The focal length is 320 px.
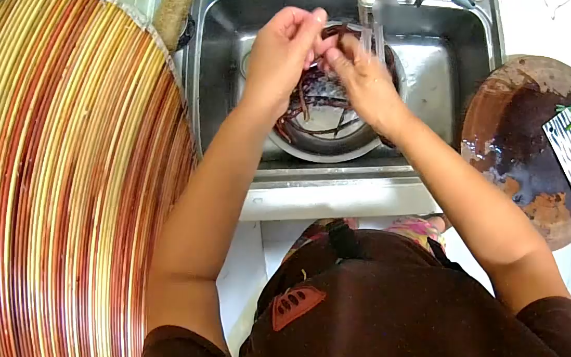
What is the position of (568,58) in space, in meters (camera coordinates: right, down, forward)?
(0.632, -0.296, 0.484)

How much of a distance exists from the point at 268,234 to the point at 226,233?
121.5 cm

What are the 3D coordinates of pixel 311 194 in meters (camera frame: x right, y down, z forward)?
(0.047, 0.027, 0.567)

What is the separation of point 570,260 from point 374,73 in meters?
1.685

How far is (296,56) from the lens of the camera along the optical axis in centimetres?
31.2

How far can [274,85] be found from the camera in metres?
0.309

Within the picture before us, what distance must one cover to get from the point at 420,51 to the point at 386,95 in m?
0.450

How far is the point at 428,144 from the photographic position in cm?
32.7

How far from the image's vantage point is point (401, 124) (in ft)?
1.091

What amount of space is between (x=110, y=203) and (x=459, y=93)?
0.757 metres

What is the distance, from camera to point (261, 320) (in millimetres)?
323

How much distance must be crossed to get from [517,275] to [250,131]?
1.048ft

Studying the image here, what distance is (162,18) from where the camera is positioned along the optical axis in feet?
1.606

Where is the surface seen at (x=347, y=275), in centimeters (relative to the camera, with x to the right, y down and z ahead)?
(6.6, 10.8, 33.7)

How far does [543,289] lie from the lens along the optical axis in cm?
24.3

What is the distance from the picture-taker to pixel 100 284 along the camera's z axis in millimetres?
356

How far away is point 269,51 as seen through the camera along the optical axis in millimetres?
308

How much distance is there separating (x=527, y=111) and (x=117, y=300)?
727 mm
